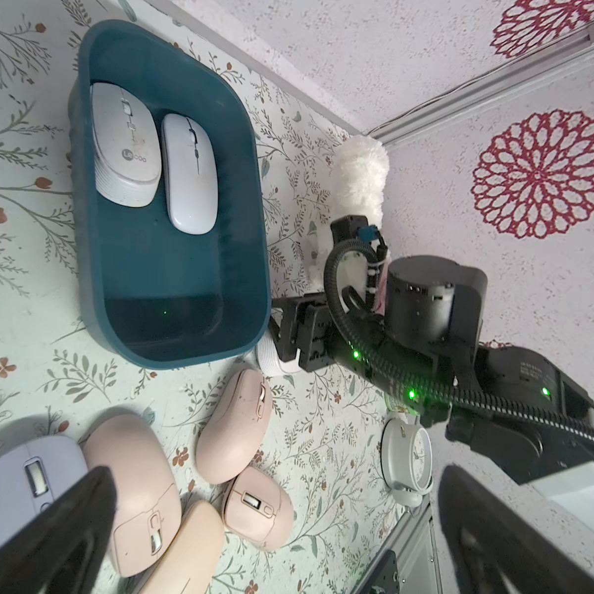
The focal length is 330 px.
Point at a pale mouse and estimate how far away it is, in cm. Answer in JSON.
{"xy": [230, 438], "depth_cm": 31.2}
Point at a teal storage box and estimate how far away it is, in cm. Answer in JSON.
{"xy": [174, 291], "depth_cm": 31.6}
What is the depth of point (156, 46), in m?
0.271
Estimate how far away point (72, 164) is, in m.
0.252
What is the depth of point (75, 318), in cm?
25.3
